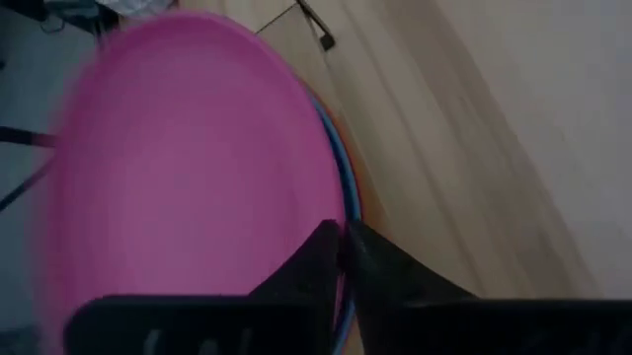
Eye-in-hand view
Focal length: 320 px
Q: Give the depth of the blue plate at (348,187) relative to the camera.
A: 4.8 in
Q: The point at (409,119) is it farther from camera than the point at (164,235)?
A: Yes
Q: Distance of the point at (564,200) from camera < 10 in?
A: Yes
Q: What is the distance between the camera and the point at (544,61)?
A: 6.6 in
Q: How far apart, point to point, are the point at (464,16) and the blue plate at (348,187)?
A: 5.6 in
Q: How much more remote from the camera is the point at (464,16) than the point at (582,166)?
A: 1.2 in
